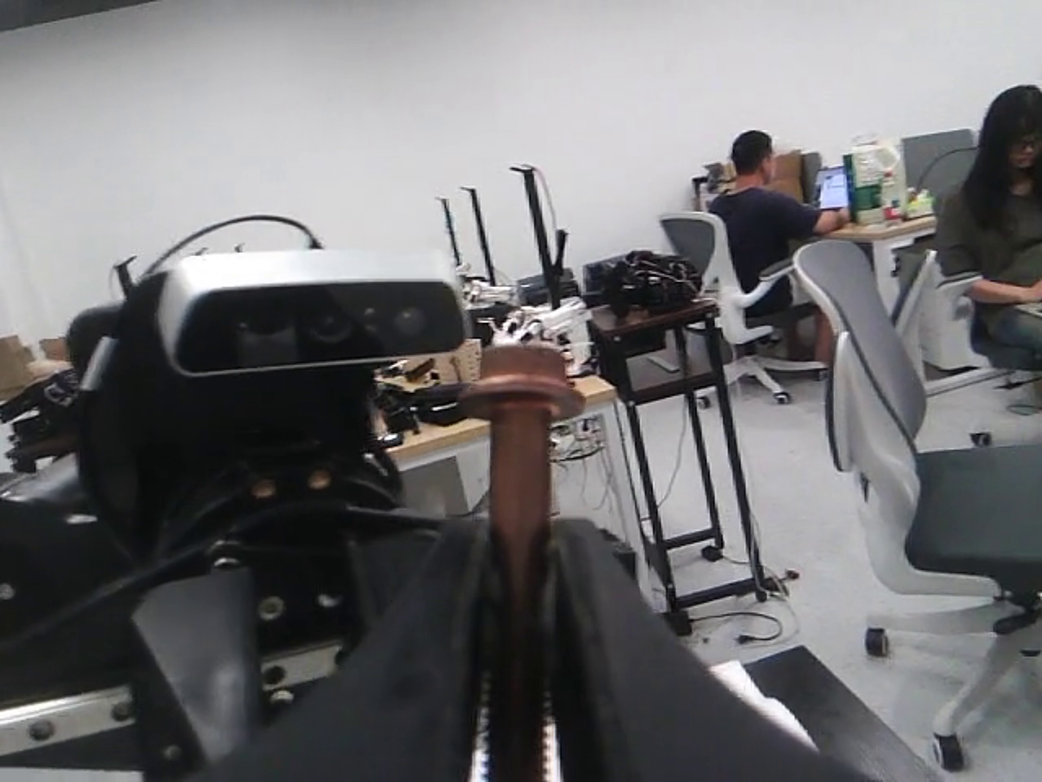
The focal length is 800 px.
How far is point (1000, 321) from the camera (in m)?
2.57
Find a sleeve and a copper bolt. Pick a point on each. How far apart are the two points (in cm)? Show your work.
Sleeve: pixel (956, 248), depth: about 272.8 cm
Copper bolt: pixel (523, 391), depth: about 10.7 cm
Difference across the image: about 151.1 cm
Depth difference = 272.8 - 10.7 = 262.1 cm
Total distance = sqrt(difference across the image^2 + depth difference^2) = sqrt(151.1^2 + 262.1^2) = 302.5 cm
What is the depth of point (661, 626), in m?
0.09
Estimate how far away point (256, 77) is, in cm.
466.8
